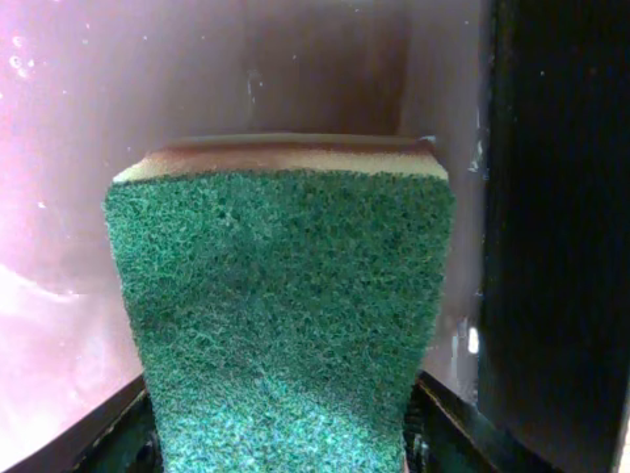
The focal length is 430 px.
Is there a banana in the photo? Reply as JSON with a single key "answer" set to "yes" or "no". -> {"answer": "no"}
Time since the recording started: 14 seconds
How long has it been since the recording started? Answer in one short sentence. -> It has been 14 seconds since the recording started.
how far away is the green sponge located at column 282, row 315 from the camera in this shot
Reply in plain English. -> It's about 7.2 centimeters away.
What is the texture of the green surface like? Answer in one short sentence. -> It is rough and fibrous, like a scouring pad.
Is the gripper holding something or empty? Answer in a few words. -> Holding something
